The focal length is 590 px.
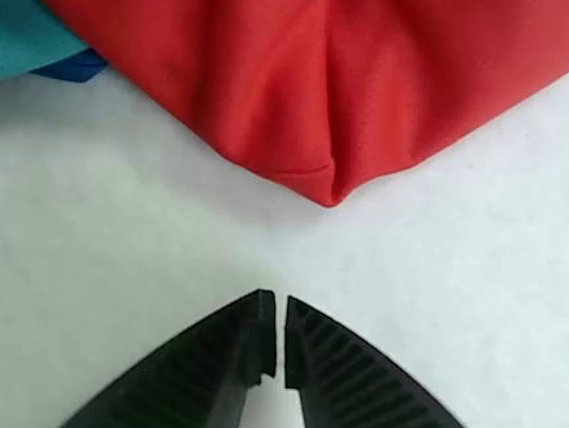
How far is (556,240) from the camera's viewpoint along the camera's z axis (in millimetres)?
139

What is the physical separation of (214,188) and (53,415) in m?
0.064

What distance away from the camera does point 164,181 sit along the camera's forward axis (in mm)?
143

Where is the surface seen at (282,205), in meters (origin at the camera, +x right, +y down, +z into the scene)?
(0.000, -0.002, 0.142)

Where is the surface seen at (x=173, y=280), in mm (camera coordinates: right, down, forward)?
(-26, 16, 141)

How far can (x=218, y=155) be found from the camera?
0.143 meters

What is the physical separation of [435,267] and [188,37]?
0.076 metres

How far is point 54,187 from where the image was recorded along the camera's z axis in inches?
5.67

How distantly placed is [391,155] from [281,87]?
1.15 inches

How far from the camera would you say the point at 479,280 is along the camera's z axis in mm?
138

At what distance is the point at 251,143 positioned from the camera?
134mm

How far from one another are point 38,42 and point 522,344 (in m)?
0.127

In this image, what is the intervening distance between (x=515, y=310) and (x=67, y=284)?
106 mm

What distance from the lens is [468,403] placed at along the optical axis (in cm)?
13.5

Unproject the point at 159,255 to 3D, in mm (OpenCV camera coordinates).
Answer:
(-30, 10, 142)

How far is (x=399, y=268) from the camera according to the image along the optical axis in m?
0.139

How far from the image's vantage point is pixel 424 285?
13.9 cm
